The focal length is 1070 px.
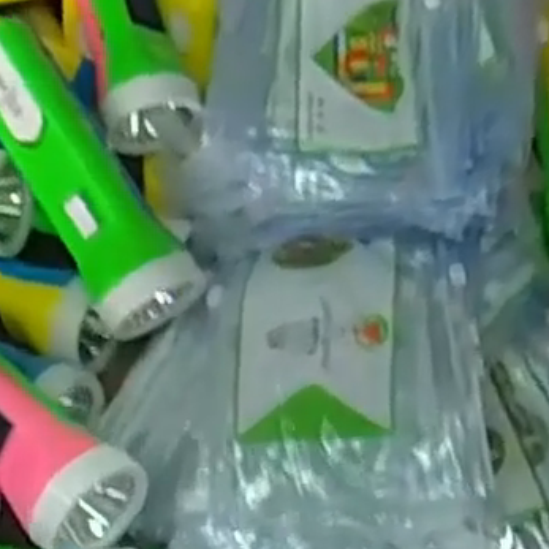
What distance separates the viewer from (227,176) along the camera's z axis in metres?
0.54

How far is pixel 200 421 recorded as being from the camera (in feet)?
1.61

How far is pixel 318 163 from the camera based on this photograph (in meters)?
0.53

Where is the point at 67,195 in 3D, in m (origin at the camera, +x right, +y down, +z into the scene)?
(-0.100, -0.038, 0.526)

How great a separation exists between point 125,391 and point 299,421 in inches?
4.30

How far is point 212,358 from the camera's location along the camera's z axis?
50.5 centimetres

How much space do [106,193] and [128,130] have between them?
63 mm

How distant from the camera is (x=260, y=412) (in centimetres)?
48.7

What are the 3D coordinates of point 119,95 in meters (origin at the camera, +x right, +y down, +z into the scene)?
(-0.078, -0.090, 0.555)

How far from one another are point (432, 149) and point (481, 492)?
166 millimetres

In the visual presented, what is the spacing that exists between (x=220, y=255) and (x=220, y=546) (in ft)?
0.49

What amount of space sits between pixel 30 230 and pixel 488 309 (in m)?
0.24

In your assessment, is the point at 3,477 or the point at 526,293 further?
the point at 526,293

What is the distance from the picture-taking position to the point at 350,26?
1.800 feet

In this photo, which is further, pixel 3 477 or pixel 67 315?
pixel 67 315

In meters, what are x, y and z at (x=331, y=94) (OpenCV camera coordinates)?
(0.028, -0.087, 0.536)

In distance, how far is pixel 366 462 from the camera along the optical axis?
462 mm

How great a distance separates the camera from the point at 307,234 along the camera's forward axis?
529 millimetres

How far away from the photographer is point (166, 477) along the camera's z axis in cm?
49.5

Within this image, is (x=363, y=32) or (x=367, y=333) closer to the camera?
(x=367, y=333)

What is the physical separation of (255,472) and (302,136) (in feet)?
0.55
